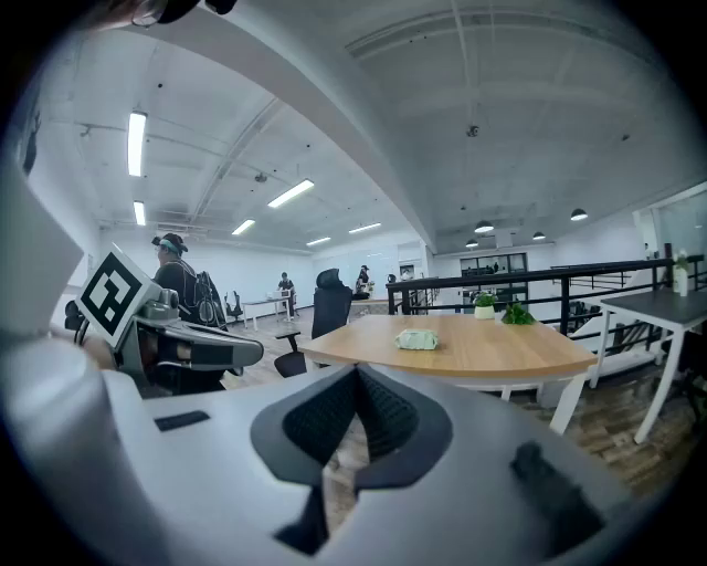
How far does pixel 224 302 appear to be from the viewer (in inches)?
185.58

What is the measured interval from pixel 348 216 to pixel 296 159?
124.87 inches

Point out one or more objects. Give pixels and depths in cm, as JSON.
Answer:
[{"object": "pack", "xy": [418, 341], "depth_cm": 62.9}]

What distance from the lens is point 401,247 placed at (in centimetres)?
600.1

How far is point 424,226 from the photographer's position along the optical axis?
370.3 centimetres

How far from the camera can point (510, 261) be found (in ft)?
17.457

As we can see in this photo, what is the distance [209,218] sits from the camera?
414.8 centimetres

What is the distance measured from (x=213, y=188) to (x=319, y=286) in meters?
3.791

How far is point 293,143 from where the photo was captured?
2428 mm

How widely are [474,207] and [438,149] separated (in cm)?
286.8

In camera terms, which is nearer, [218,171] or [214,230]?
[218,171]

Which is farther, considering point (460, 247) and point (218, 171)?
point (460, 247)

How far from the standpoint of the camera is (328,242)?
6499 millimetres

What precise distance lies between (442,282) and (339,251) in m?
5.390

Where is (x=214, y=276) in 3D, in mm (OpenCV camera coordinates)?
(-4677, -208, 4512)

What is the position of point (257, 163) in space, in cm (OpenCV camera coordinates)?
(-206.1, -249.7, 272.3)

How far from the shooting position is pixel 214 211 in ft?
13.093
